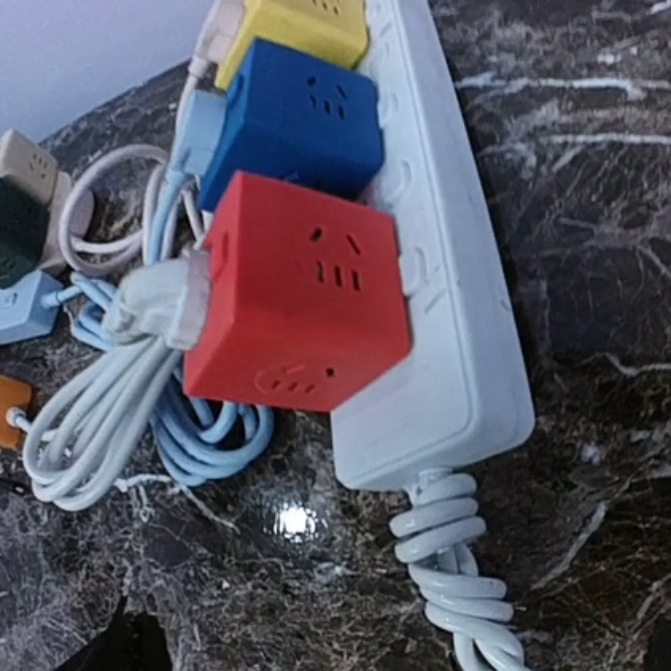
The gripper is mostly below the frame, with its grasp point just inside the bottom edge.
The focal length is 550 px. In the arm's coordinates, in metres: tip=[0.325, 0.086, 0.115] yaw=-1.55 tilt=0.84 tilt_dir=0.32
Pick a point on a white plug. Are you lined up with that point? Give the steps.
White plug: at (161, 294)
Where the gripper would land if it went straight down: (495, 620)
Offset right in the image ≈ -0.090 m
Offset up in the image ≈ 0.099 m
Image right, in the arm's axes = (cos(yaw), sin(yaw)) = (cos(-1.55), sin(-1.55)) = (0.021, -1.000)
Image up, in the arm's axes = (-sin(yaw), cos(yaw)) = (1.000, 0.021)
Move = offset right × image right + offset up × image up = -0.090 × (0.021, -1.000) + 0.099 × (1.000, 0.021) = (0.097, 0.092) m
Target = tip + move = (0.325, 0.086) + (0.097, 0.092) = (0.422, 0.178) m
Length of the move = √(0.097² + 0.092²) = 0.134 m
Lined up (within 0.02 m)? 0.134 ≥ 0.02, so no
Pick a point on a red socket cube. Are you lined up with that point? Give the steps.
Red socket cube: at (304, 287)
Where the gripper would land if it went straight down: (495, 620)
Offset right in the image ≈ -0.042 m
Offset up in the image ≈ 0.097 m
Image right, in the arm's axes = (cos(yaw), sin(yaw)) = (cos(-1.55), sin(-1.55)) = (0.021, -1.000)
Image up, in the arm's axes = (-sin(yaw), cos(yaw)) = (1.000, 0.021)
Move = offset right × image right + offset up × image up = -0.042 × (0.021, -1.000) + 0.097 × (1.000, 0.021) = (0.096, 0.044) m
Target = tip + move = (0.325, 0.086) + (0.096, 0.044) = (0.421, 0.130) m
Length of the move = √(0.096² + 0.044²) = 0.106 m
Lined up (within 0.02 m)? 0.106 ≥ 0.02, so no
